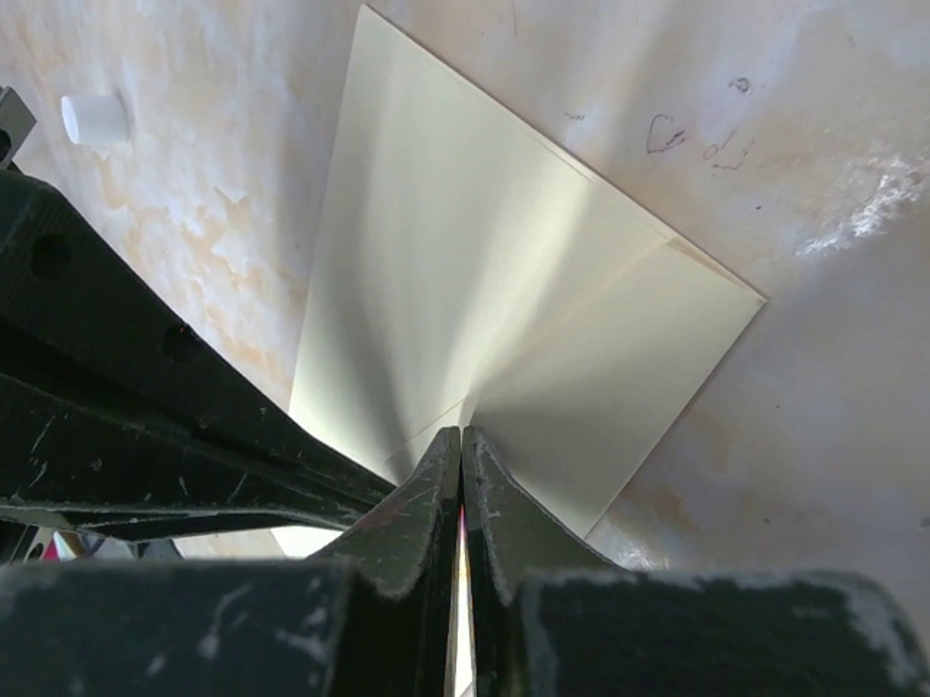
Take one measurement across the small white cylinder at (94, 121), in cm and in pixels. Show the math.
Real size ≈ 2.0 cm
Edge pixels: (93, 95), (96, 142)
Size in the image = sqrt((96 - 93)^2 + (142 - 95)^2) = 47 px
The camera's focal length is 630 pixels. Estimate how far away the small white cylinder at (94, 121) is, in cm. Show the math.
Distance = focal length * real size / size in the image = 630 * 2.0 / 47 = 26.8 cm
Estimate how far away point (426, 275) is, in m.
0.151
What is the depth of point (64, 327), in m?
0.106
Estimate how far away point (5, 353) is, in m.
0.106
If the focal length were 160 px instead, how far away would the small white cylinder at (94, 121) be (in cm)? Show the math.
Distance = focal length * real size / size in the image = 160 * 2.0 / 47 = 6.8 cm
